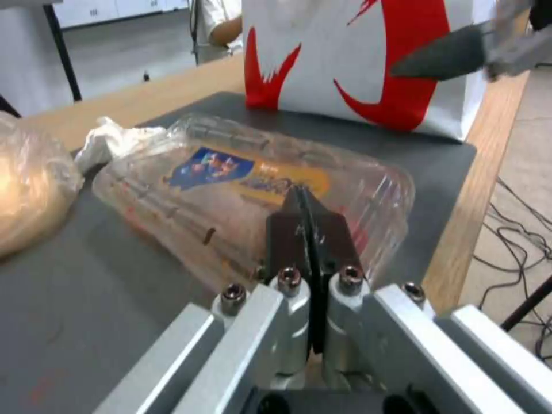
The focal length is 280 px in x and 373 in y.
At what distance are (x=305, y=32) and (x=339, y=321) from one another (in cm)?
27.0

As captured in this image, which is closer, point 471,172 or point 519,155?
point 471,172

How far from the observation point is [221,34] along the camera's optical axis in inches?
72.16

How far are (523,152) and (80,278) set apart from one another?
245.9 centimetres

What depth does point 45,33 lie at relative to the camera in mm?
2125

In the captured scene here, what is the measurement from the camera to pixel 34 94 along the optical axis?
2.185 m

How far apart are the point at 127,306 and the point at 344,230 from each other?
132 millimetres

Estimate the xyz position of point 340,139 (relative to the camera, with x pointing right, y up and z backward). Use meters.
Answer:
(0.073, 0.059, -0.316)

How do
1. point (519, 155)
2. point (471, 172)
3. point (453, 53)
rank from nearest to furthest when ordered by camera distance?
point (453, 53)
point (471, 172)
point (519, 155)

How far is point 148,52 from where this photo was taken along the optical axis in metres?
2.724

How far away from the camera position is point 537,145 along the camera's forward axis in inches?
74.68

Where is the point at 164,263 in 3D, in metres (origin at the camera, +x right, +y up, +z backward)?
(-0.076, -0.028, -0.190)

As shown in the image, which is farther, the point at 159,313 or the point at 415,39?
the point at 415,39

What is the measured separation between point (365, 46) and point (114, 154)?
0.253m

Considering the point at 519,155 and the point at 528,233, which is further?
the point at 519,155

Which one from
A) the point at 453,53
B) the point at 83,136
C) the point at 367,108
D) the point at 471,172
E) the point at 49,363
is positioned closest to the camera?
the point at 49,363

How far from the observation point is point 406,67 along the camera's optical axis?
19.5cm

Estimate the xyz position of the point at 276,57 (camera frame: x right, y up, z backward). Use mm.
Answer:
(1, 140, -343)

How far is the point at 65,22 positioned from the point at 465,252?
275.3 cm

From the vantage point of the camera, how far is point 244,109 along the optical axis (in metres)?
0.419

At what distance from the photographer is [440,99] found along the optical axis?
0.267m

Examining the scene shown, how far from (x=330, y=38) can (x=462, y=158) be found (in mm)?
156

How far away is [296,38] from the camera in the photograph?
31.1cm
